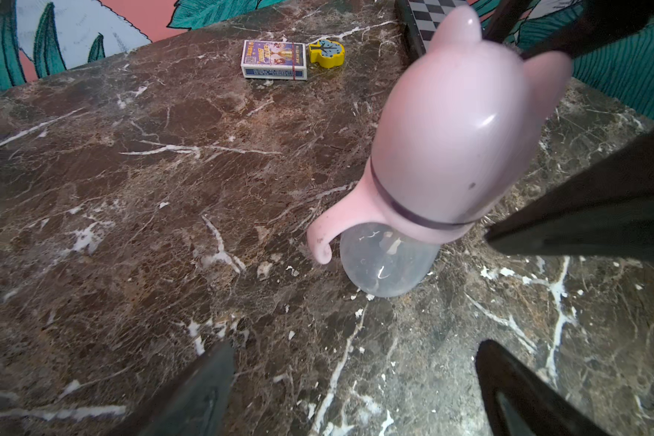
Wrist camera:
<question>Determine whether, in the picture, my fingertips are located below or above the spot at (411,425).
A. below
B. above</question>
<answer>B.</answer>
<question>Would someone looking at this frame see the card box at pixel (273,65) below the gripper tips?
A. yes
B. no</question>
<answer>B.</answer>
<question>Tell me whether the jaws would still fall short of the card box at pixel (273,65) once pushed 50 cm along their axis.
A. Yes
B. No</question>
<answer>B.</answer>
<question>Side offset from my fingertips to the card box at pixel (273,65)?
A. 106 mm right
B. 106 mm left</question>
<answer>B.</answer>
